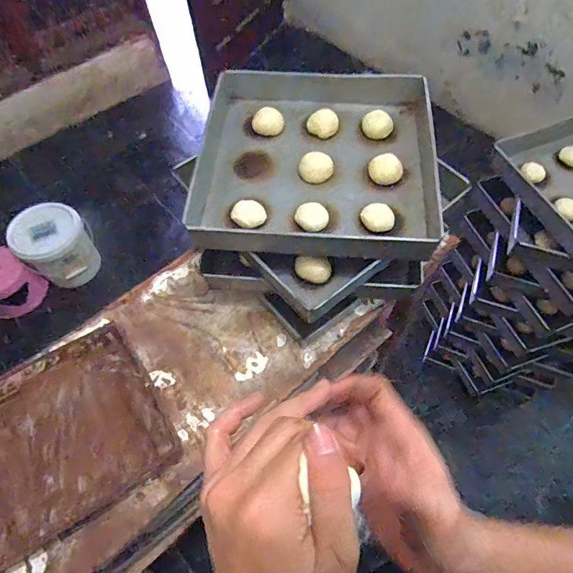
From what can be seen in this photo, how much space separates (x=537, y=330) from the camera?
1.06m

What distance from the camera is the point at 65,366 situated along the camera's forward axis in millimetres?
754

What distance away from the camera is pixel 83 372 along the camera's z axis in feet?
2.48

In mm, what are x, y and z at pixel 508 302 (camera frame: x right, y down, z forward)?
(604, 44, 1090)

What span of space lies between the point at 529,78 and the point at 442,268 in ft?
4.07

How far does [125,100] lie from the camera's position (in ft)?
8.00

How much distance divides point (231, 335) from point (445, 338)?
88.0cm

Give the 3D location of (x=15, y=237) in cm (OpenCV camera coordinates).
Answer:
(-100.7, -18.0, 159.8)

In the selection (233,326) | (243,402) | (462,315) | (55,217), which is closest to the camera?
(243,402)

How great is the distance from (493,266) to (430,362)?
541mm

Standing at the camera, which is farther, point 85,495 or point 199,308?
point 199,308

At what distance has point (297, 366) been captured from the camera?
0.78 m

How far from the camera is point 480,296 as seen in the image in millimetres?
1148

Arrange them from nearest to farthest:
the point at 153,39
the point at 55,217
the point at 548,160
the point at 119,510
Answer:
the point at 119,510
the point at 548,160
the point at 55,217
the point at 153,39

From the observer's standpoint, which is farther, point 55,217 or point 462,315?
point 55,217

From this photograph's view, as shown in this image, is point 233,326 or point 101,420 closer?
point 101,420

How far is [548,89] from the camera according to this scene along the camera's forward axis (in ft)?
6.09

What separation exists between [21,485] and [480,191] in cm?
119.0

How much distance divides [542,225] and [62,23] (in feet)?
7.92

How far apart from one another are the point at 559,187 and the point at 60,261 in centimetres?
172.7

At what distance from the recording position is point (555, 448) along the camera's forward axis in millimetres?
1255

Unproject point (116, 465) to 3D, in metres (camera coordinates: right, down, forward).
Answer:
(-0.279, 0.295, 0.674)

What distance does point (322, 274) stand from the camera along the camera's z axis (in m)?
0.73
